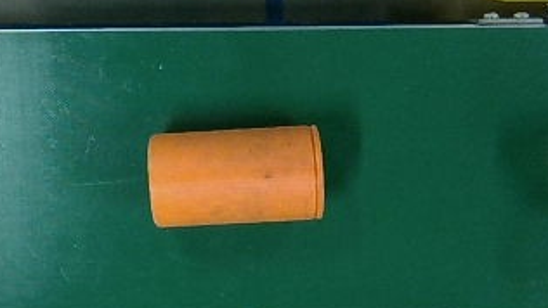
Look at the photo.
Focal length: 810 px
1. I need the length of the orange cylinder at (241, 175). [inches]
3.2 inches
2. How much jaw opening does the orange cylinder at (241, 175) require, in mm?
45 millimetres
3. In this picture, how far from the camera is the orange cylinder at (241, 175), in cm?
37.6 centimetres
